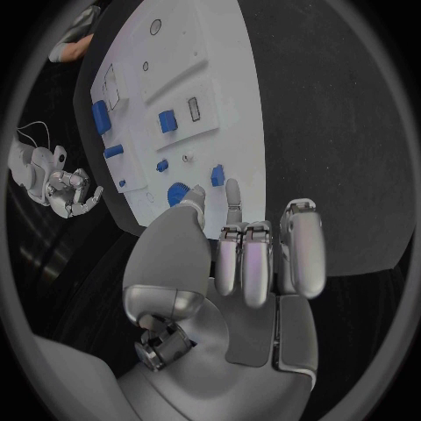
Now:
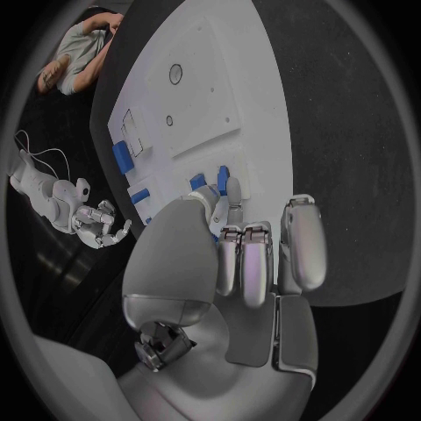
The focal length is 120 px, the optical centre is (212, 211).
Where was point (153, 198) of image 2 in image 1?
[127, 155]
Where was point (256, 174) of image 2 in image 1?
[223, 101]
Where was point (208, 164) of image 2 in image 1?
[178, 99]
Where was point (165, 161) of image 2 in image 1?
[139, 110]
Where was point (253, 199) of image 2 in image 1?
[222, 130]
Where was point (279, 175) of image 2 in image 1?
[246, 100]
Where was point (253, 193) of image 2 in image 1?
[222, 123]
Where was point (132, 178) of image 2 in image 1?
[108, 138]
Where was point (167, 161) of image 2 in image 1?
[141, 110]
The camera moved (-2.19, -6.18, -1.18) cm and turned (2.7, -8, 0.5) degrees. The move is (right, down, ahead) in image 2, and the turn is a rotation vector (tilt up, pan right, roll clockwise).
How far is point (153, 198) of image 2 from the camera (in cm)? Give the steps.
Match in image 1: (127, 155)
Lens distortion: too large to triangulate
Estimated depth ~ 24.1 cm
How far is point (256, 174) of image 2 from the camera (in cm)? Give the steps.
Match in image 1: (223, 101)
Lens distortion: too large to triangulate
Estimated depth ~ 13.0 cm
